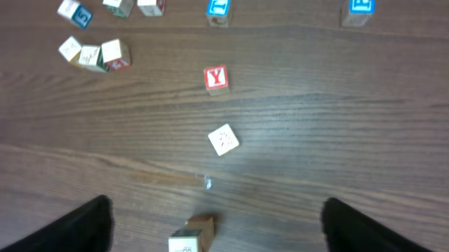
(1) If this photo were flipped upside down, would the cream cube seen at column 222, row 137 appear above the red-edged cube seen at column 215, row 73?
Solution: Yes.
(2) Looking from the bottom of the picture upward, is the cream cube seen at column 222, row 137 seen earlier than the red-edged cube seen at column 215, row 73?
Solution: Yes.
